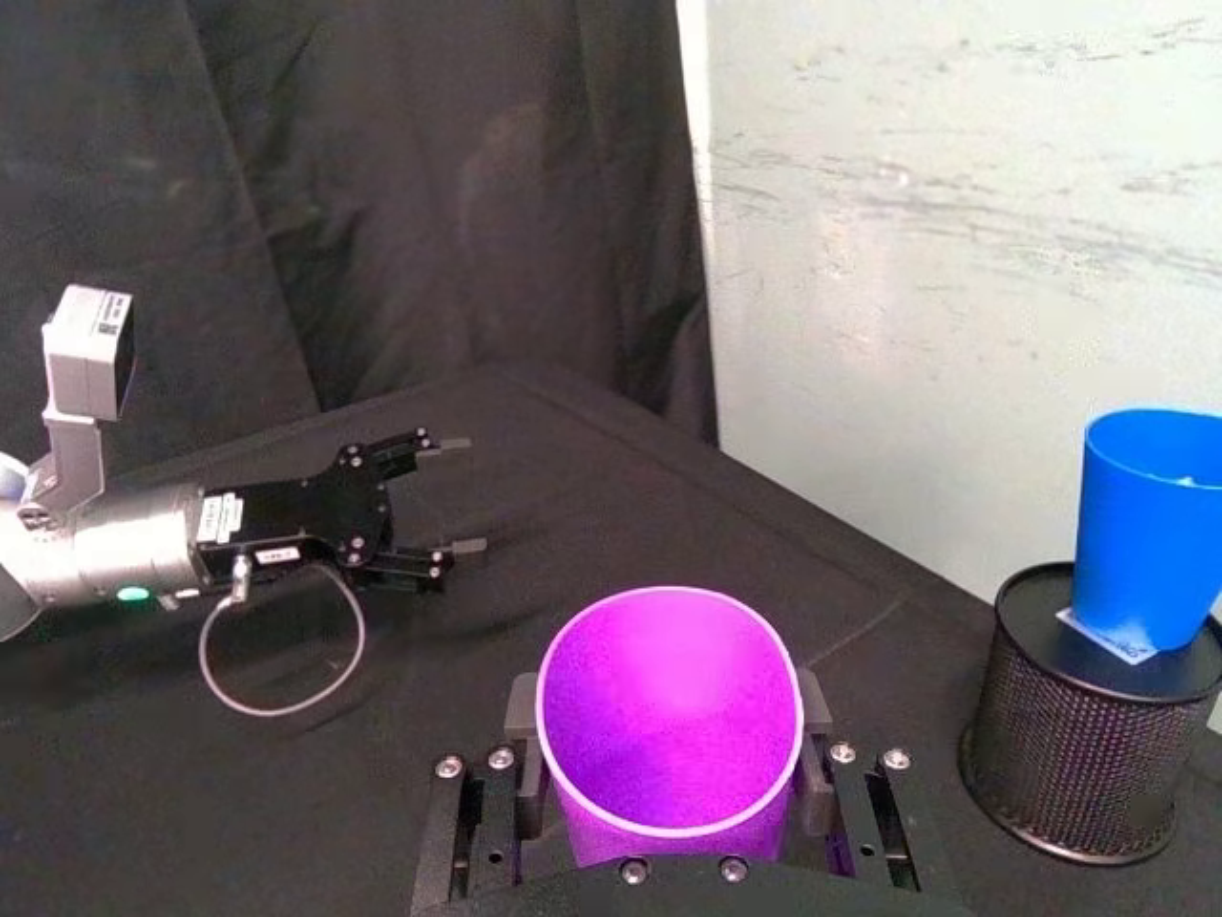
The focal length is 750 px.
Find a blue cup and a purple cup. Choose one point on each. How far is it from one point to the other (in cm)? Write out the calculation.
Blue cup: pixel (1148, 568), depth ≈ 27.5 cm
Purple cup: pixel (669, 702), depth ≈ 16.8 cm
Difference across the image ≈ 18.6 cm
Depth difference = 27.5 - 16.8 = 10.7 cm
Distance = sqrt(difference across the image^2 + depth difference^2) = sqrt(18.6^2 + 10.7^2) = 21.5 cm
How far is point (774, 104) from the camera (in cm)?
84.1
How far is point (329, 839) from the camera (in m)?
0.36
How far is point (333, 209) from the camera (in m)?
0.75
